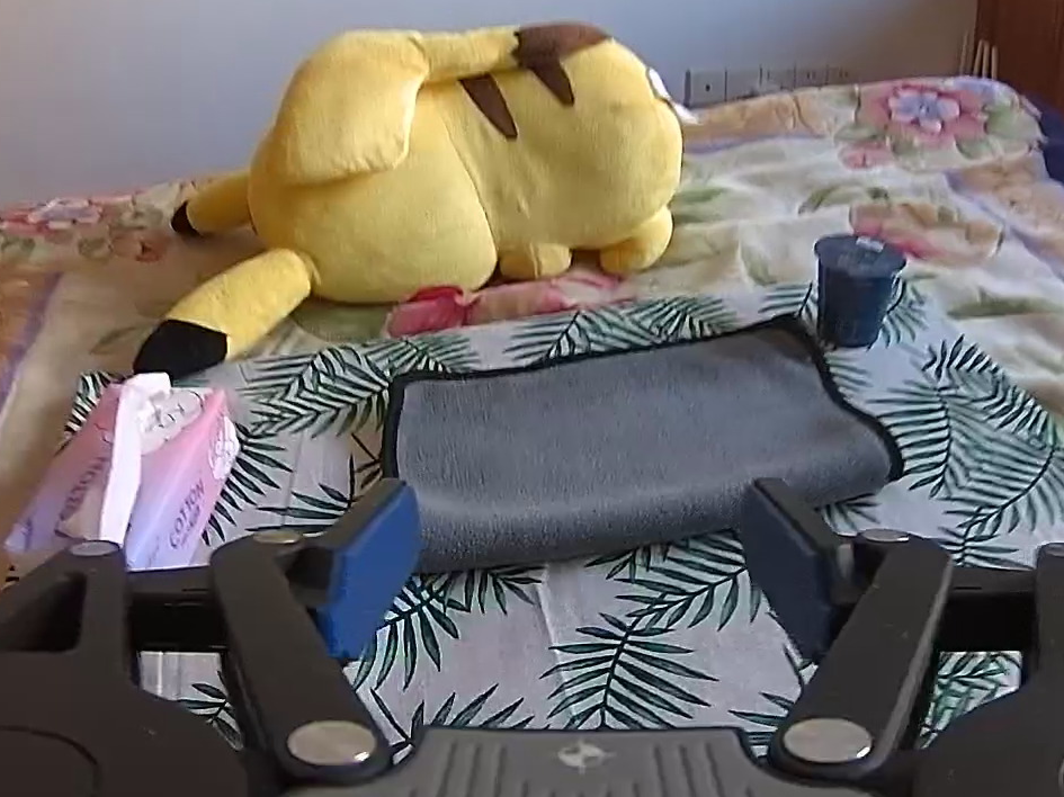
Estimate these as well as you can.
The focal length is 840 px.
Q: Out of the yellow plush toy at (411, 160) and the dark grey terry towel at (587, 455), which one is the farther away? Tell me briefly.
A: The yellow plush toy is further.
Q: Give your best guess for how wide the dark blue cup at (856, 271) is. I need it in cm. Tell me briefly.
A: I'd put it at 5.7 centimetres.
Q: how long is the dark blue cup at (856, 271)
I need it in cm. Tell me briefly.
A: close to 8.2 centimetres
